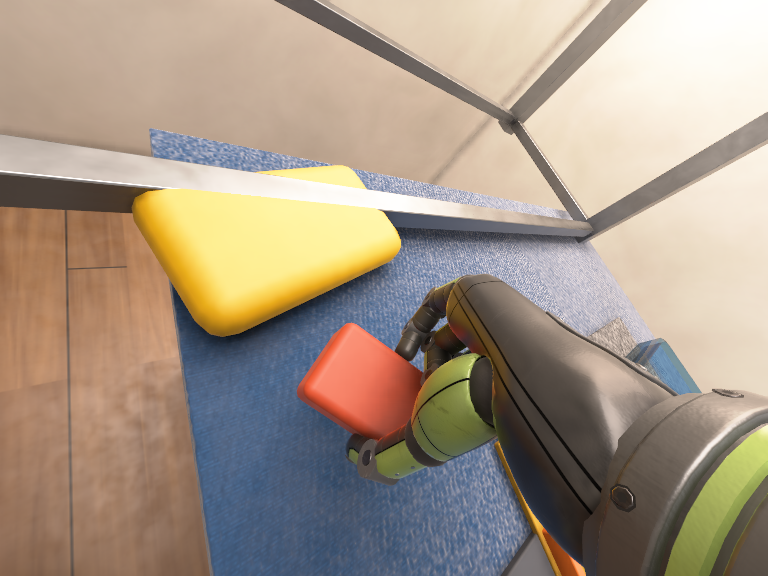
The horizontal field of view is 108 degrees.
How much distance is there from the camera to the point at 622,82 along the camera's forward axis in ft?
3.417

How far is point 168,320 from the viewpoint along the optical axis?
0.816 m

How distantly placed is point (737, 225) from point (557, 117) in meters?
0.728

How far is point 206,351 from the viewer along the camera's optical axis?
208 mm

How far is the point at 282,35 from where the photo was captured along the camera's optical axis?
833mm

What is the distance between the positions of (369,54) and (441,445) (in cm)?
122.1

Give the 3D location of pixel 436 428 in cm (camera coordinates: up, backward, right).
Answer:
(-5.0, -10.1, 1.9)

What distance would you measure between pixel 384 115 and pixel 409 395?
51.89 inches

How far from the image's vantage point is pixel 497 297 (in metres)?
0.111

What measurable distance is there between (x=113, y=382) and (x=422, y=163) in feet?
5.133

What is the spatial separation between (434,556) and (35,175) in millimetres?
375

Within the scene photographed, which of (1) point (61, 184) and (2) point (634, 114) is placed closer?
(1) point (61, 184)

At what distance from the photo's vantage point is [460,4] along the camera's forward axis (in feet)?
3.045

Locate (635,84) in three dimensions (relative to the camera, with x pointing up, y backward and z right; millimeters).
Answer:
(734, -1015, 908)

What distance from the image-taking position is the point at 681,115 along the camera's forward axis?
937 mm

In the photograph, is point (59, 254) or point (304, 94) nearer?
point (59, 254)

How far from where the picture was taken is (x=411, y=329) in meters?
0.186

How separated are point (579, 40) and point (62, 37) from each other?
1.335 meters

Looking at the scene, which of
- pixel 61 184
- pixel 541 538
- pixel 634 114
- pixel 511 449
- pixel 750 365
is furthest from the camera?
pixel 634 114

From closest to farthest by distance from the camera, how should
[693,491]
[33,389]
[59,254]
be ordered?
[693,491] < [33,389] < [59,254]

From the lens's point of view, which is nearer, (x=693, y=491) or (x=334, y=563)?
(x=693, y=491)

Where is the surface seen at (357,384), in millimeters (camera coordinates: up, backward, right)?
(-54, -156, -15)

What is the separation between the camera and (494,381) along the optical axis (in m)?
0.085
